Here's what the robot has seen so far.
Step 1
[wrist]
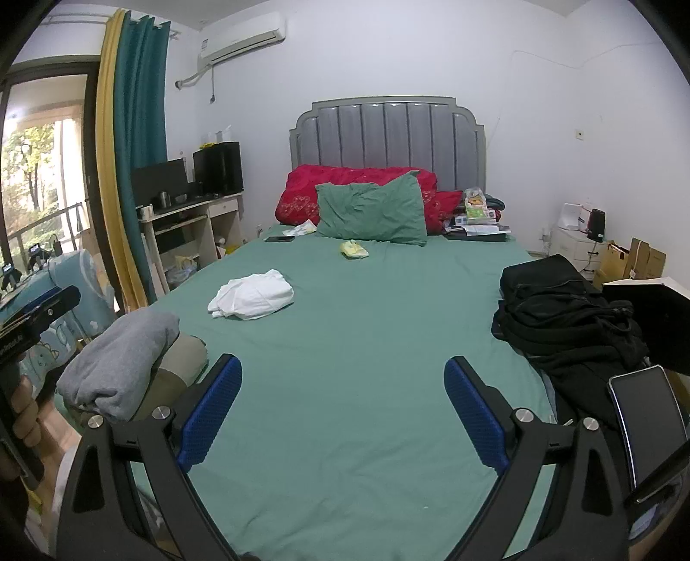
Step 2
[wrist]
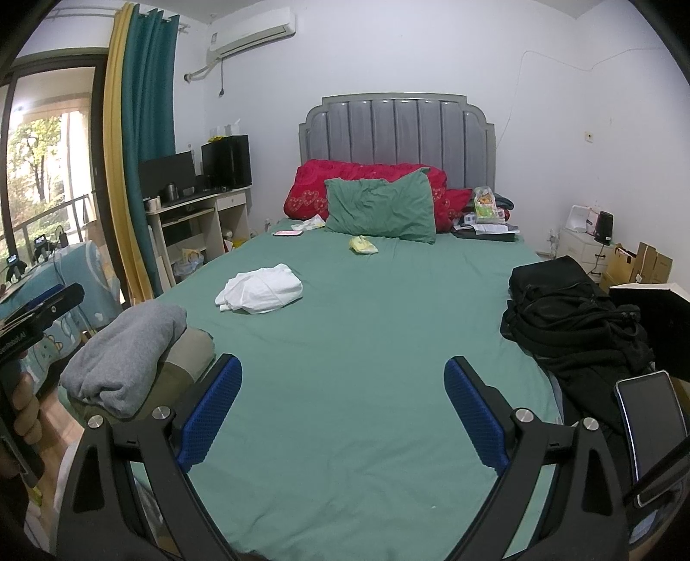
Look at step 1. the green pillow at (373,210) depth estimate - 126.6 centimetres.
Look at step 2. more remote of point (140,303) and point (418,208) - Point (418,208).
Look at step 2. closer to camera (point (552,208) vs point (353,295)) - Point (353,295).
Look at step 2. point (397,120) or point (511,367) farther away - Point (397,120).
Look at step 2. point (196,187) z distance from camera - 183.5 centimetres.
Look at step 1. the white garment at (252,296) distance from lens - 72.3 centimetres.
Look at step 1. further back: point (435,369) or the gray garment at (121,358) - Point (435,369).
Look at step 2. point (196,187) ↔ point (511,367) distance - 230.0 centimetres.
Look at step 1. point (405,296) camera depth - 76.2 centimetres.
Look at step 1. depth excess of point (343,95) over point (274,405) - 121.3 centimetres.
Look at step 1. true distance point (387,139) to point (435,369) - 172.3 centimetres.
